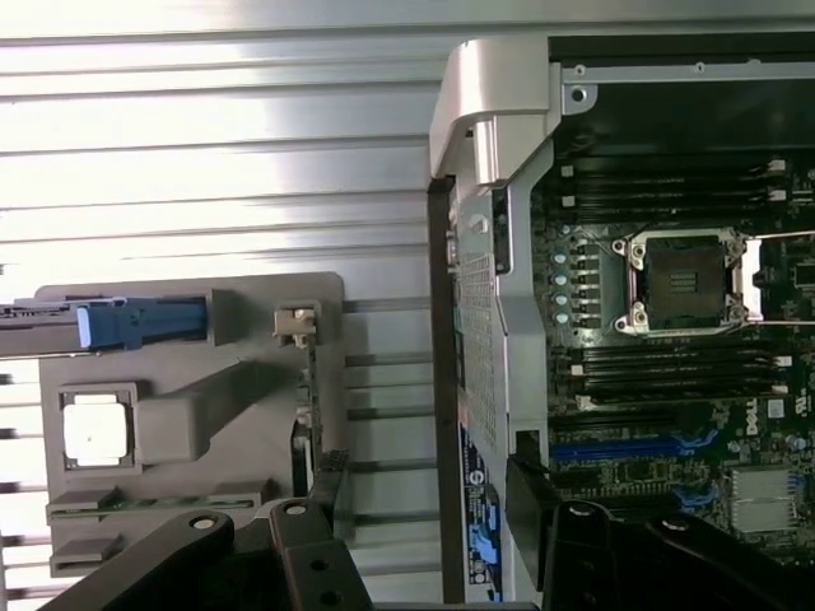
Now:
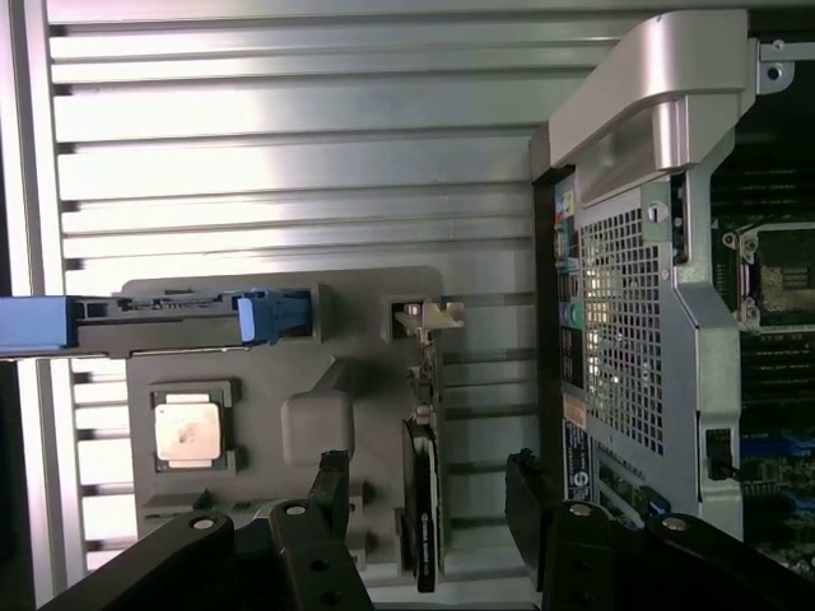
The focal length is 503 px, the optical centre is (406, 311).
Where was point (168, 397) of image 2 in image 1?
[77, 398]
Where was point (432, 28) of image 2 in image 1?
[334, 43]
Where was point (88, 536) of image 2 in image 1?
[5, 532]
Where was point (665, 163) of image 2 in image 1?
[482, 178]
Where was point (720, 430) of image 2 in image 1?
[529, 432]
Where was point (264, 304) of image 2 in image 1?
[110, 313]
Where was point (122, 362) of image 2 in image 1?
[35, 364]
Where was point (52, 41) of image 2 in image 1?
out of view
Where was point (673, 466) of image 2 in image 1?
[500, 465]
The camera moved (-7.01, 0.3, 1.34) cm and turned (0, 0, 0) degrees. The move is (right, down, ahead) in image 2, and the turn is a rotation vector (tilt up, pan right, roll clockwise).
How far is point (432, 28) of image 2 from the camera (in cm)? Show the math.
Match in image 1: (334, 43)
Lens distortion: small
Without the rotation = (334, 43) rotated by (0, 0, 0) degrees = (334, 43)
Parallax in x = 334 − 432 = -98 px
Pixels from centre = 334 − 406 = -72 px
Depth = (focal length × move right − pixels from centre × move ahead) ÷ parallax = (503 × (-7.01) − (-72) × 1.34) ÷ (-98) = (-3526.03 − (-96.48)) ÷ (-98) = -3429.55 ÷ (-98) = 35.0 cm
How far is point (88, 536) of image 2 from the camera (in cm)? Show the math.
Match in image 1: (5, 532)
Lens distortion: small
Without the rotation = (5, 532) rotated by (0, 0, 0) degrees = (5, 532)
Parallax in x = 5 − 88 = -83 px
Pixels from centre = 5 − 406 = -401 px
Depth = (focal length × move right − pixels from centre × move ahead) ÷ parallax = (503 × (-7.01) − (-401) × 1.34) ÷ (-83) = (-3526.03 − (-537.34)) ÷ (-83) = -2988.69 ÷ (-83) = 36.0 cm
